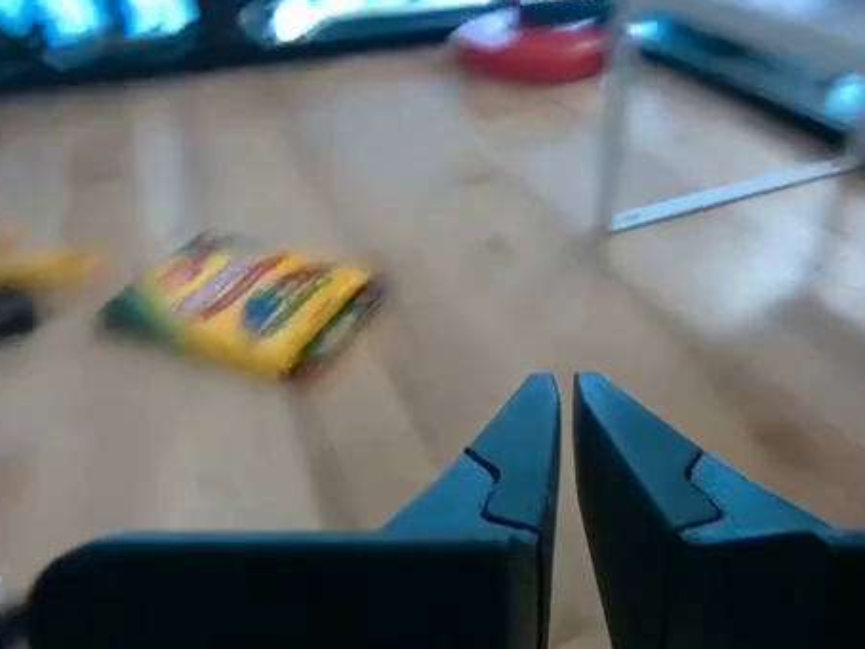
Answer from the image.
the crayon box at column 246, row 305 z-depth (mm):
279
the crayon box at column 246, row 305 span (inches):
4.4
